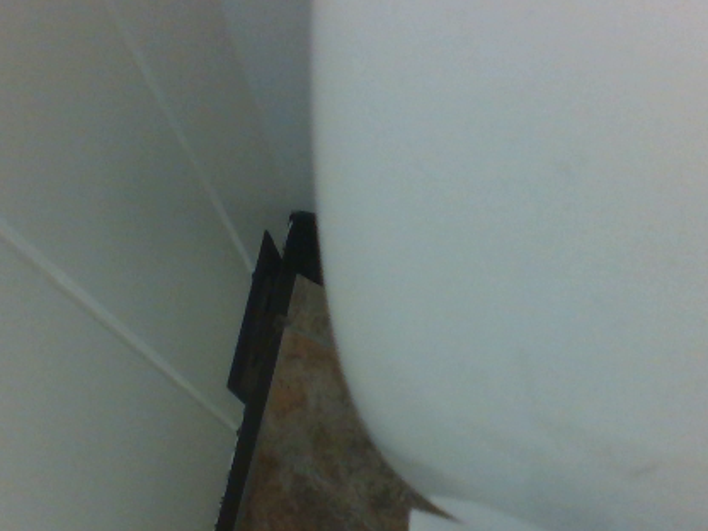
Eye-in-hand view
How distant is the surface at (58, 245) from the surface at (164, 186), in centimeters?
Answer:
12.9 centimeters
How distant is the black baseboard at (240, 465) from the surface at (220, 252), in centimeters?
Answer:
21.3 centimeters
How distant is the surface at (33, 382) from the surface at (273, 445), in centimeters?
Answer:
45.4 centimeters
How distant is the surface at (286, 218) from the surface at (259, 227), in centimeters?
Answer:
7.4 centimeters
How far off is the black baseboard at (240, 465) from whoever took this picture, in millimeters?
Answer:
838 millimeters
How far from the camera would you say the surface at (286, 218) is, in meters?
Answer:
0.869 meters
